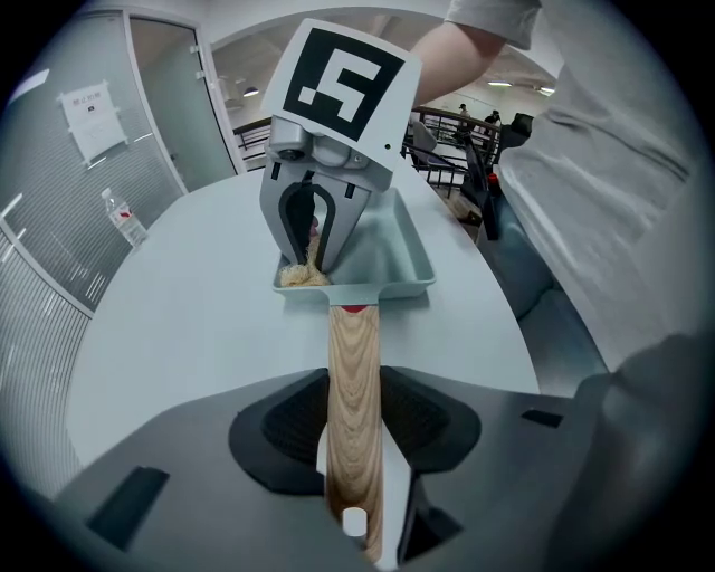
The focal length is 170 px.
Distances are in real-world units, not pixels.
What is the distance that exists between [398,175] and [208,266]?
466mm

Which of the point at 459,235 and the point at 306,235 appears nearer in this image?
the point at 306,235

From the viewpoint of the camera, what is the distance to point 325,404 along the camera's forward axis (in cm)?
9.9

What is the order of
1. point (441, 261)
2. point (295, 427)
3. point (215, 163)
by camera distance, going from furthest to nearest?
1. point (215, 163)
2. point (441, 261)
3. point (295, 427)

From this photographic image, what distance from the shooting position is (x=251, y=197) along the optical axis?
355mm

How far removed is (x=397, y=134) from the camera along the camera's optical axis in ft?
0.234

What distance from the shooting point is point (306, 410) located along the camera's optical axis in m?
0.078

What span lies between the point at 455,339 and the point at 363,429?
0.129m

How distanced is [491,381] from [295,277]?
22.8 centimetres

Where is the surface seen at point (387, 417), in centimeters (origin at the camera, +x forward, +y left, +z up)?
(9.4, -2.2, -8.8)

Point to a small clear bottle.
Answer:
(124, 218)

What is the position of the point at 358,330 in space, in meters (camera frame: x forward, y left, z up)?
(0.125, -0.003, -0.034)

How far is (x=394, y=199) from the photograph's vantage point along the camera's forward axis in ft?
0.838

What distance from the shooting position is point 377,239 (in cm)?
23.6

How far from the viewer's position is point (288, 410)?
0.210ft

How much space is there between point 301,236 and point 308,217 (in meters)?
0.027

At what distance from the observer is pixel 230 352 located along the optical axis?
0.153 metres

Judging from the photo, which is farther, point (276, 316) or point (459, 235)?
point (459, 235)
